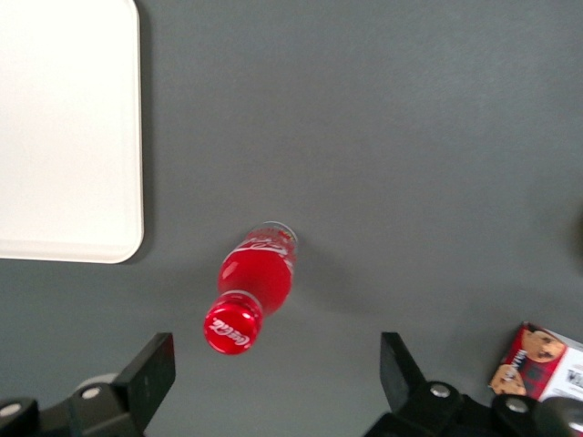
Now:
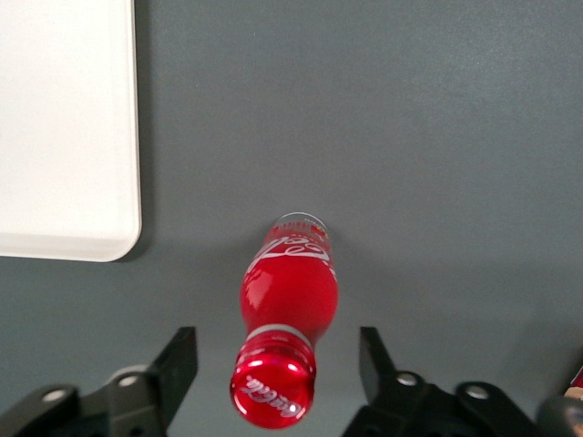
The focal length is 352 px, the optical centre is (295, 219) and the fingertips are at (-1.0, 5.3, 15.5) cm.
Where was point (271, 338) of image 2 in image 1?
[231, 296]
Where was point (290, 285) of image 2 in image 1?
[250, 269]
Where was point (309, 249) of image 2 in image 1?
[269, 246]
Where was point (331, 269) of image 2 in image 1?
[286, 261]
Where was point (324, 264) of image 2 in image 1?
[280, 257]
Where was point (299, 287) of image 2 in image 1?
[256, 272]
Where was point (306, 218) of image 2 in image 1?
[276, 226]
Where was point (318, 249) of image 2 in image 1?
[277, 246]
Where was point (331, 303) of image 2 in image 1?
[283, 286]
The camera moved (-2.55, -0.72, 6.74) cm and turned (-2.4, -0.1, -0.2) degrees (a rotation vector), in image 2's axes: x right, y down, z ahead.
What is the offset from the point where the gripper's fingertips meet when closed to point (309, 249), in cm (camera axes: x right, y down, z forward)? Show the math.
Match in image 1: (269, 246)
Lens distortion: small
Without the rotation = (269, 246) rotated by (2.4, 0.1, 0.2) degrees = (270, 231)
Shift in x = 270 - 309 = -39 px
Pixels from centre = 270 - 295 = -25 px
Depth = (focal length × move right - pixels from centre × move ahead) / shift = (352 × (-2.55) - (-25) × 6.74) / (-39) = (-897.6 - (-168.5)) / (-39) = -729.1 / (-39) = 18.7 cm
Right of the camera = (x - centre x) × depth / focal length = (309 - 295) × 18.7 / 352 = 0.7 cm
Down from the camera = (y - centre y) × depth / focal length = (249 - 219) × 18.7 / 352 = 1.6 cm
Offset = (right, down, depth) - fingertips = (0.7, 1.6, 18.7) - (-1.0, 5.3, 15.5) = (1.7, -3.7, 3.2) cm
Would the fingertips close on that exact spot? no
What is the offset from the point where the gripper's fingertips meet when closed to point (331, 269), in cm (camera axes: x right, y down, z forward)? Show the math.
Match in image 1: (286, 261)
Lens distortion: small
Without the rotation = (286, 261) rotated by (2.4, 0.1, 0.2) degrees = (287, 246)
Shift in x = 287 - 331 = -44 px
Pixels from centre = 287 - 295 = -8 px
Depth = (focal length × move right - pixels from centre × move ahead) / shift = (352 × (-2.55) - (-8) × 6.74) / (-44) = (-897.6 - (-53.92)) / (-44) = -843.68 / (-44) = 19.2 cm
Right of the camera = (x - centre x) × depth / focal length = (331 - 295) × 19.2 / 352 = 2.0 cm
Down from the camera = (y - centre y) × depth / focal length = (269 - 219) × 19.2 / 352 = 2.7 cm
Offset = (right, down, depth) - fingertips = (2.0, 2.7, 19.2) - (-1.0, 5.3, 15.5) = (3.0, -2.6, 3.7) cm
Would the fingertips close on that exact spot? no
